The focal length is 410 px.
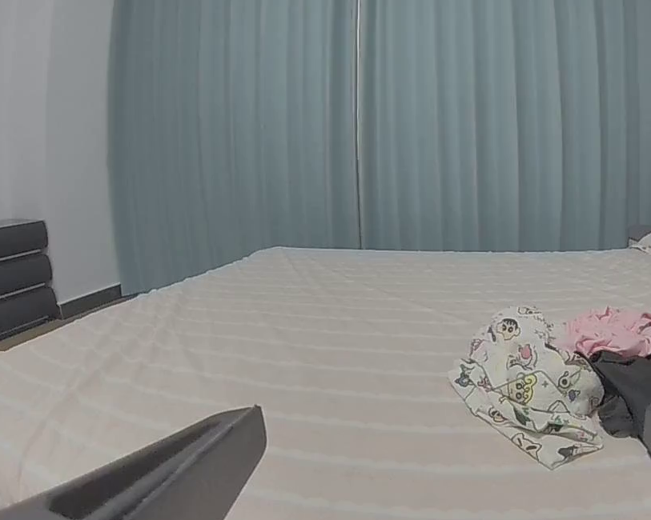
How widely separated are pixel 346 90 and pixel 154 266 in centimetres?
160.2

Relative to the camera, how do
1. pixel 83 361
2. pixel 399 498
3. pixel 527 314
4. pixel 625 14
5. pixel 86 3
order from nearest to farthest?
pixel 399 498, pixel 527 314, pixel 83 361, pixel 625 14, pixel 86 3

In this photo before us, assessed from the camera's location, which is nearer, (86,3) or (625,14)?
(625,14)

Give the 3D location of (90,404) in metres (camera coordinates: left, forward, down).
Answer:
(0.379, 0.637, 0.228)

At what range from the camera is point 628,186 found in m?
1.60

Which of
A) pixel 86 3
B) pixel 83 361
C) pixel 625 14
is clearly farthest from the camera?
pixel 86 3

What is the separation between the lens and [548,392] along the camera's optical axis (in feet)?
1.52

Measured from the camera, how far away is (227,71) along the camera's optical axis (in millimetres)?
2191

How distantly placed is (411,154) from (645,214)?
121.6cm

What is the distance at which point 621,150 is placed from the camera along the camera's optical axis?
157.3 cm

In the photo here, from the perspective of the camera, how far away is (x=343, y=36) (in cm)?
192.2

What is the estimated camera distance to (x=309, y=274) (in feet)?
4.58

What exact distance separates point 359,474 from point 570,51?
77.18 inches

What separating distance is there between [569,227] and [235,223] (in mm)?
1772

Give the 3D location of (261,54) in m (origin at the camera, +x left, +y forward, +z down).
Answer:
(0.384, 2.100, -1.074)

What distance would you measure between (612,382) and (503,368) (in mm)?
159

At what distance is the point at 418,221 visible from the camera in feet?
6.55

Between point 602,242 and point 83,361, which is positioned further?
point 602,242

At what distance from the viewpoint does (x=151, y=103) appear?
94.95 inches

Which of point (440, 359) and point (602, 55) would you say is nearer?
point (440, 359)

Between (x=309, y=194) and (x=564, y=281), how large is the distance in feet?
4.57

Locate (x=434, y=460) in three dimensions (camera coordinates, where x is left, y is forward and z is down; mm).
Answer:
(-118, 467, 244)

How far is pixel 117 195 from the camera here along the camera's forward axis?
264.7 cm
